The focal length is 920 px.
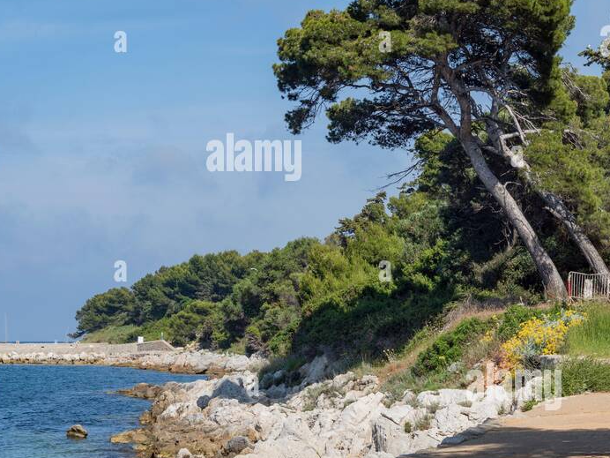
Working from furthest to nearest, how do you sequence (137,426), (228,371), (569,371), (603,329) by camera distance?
(228,371) → (137,426) → (603,329) → (569,371)

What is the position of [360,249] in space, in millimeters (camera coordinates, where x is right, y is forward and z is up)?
(2677, 44371, -968)

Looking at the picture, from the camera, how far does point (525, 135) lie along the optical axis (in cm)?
2806

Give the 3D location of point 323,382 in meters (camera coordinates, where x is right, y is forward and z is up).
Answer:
(0.53, 27.90, -4.63)

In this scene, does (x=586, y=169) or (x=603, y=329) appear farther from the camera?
(x=586, y=169)

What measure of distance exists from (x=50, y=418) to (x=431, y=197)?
22.2 meters

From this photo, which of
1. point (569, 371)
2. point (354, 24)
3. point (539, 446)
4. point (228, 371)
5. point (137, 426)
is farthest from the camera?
point (228, 371)

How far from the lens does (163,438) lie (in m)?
25.7

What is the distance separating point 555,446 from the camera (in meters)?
10.2

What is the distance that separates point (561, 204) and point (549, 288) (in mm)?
2603

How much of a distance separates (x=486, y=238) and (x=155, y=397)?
2039 cm

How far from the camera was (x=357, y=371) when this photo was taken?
26.7m

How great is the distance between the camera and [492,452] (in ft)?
33.6

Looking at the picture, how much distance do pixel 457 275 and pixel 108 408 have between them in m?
17.6

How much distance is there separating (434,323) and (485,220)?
514 cm

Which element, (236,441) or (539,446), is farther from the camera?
(236,441)

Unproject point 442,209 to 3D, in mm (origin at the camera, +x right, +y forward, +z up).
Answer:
(4922, 33104, 703)

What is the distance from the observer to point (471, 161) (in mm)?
29664

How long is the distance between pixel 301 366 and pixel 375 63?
13.5 meters

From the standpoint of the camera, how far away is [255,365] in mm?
51053

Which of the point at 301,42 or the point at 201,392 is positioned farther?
the point at 201,392

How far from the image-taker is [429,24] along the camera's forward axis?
25776mm

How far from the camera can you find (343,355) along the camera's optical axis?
3111 centimetres
